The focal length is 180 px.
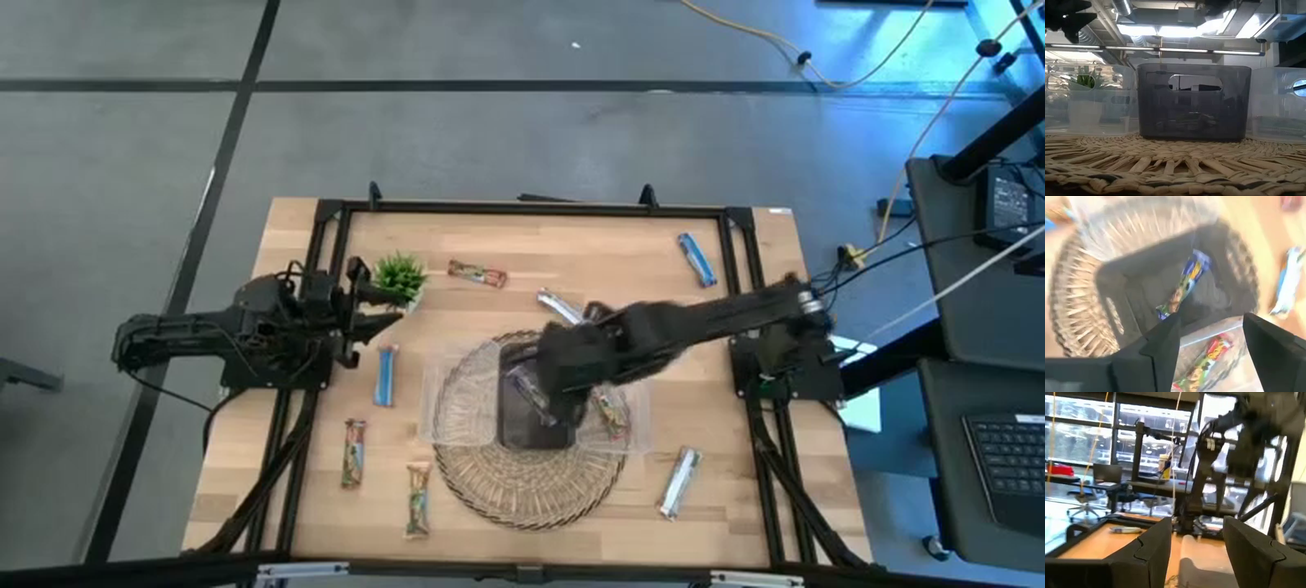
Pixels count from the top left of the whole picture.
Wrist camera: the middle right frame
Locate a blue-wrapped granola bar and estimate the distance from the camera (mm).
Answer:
(1184, 285), 294 mm

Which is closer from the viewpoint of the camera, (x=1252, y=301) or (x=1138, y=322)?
(x=1252, y=301)

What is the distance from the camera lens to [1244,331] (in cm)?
10.2

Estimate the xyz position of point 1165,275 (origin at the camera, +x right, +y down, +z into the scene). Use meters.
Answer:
(-0.017, -0.034, 0.322)

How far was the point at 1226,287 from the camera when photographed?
32.0cm

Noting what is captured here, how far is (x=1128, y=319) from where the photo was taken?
1.027 feet

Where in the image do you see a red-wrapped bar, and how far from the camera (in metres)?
(1209, 358), 0.285 metres

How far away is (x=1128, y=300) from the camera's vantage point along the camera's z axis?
0.32 metres

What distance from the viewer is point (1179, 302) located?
11.82 inches

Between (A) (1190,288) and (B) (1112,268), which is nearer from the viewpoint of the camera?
(B) (1112,268)

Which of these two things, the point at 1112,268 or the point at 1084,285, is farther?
the point at 1084,285

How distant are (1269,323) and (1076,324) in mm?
333

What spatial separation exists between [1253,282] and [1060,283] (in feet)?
1.15

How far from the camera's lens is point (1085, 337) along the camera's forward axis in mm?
328

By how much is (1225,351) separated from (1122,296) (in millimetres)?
197

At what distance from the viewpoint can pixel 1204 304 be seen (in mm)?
317

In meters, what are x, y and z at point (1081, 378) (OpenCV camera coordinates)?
(-0.019, 0.018, 0.039)

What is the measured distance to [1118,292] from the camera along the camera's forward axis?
300 mm

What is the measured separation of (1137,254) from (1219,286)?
6.12 inches
